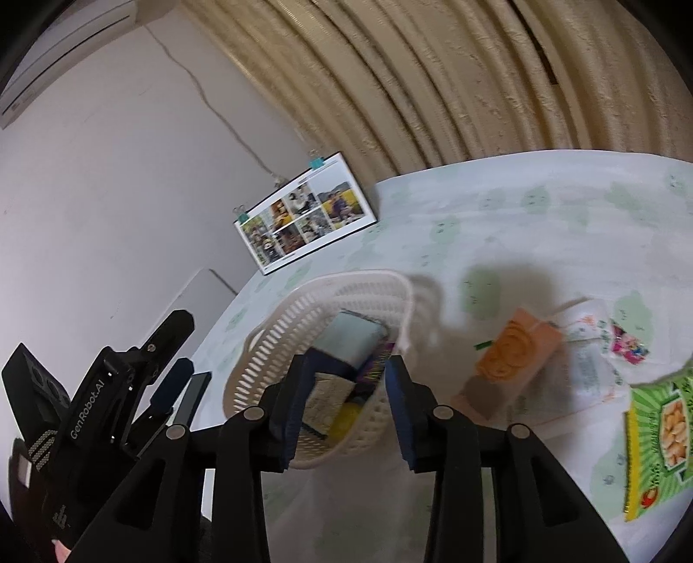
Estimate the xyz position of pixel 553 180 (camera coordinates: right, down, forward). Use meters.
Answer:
(0.283, -0.154, 0.253)

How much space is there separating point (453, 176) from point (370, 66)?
60.2cm

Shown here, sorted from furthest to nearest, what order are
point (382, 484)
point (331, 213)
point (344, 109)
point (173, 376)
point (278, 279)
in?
point (344, 109) > point (278, 279) > point (331, 213) > point (173, 376) > point (382, 484)

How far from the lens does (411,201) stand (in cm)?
43.4

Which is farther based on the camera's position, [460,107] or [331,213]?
[460,107]

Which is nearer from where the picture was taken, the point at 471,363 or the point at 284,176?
the point at 471,363

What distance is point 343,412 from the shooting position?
179 mm

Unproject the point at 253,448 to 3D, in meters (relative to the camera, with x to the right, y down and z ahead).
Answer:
(-0.028, 0.046, 0.067)

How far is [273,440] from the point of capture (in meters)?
0.07

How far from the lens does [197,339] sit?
3.033 ft

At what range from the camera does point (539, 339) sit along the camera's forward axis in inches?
5.57

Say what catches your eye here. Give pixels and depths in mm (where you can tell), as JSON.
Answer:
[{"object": "orange snack packet", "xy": [515, 351], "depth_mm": 150}, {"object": "basket", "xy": [269, 372], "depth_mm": 260}, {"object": "white wrapper", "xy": [589, 368]}, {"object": "green snack bag", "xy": [658, 441]}]

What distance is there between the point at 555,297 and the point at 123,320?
45.40 inches

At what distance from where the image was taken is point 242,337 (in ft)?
1.46

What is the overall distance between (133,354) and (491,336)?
24.9 cm

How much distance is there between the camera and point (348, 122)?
858mm

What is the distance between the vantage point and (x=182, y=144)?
79.7 cm

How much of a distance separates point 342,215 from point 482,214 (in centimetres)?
24.8
